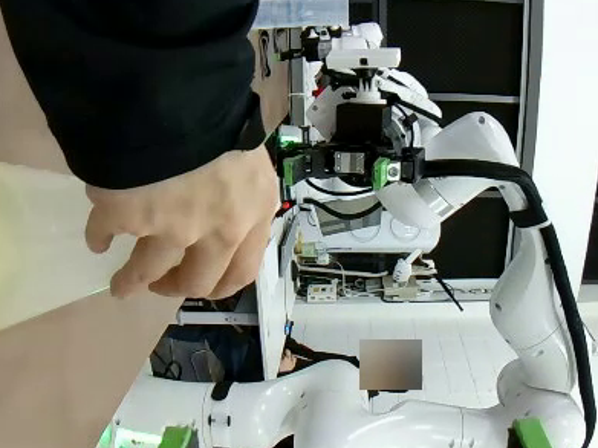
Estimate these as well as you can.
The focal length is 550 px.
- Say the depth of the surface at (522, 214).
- about 0.68 metres
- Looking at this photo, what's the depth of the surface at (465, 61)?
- about 4.17 metres
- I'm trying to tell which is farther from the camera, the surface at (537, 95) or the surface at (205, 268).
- the surface at (537, 95)
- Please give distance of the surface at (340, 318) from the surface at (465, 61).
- about 2.45 metres
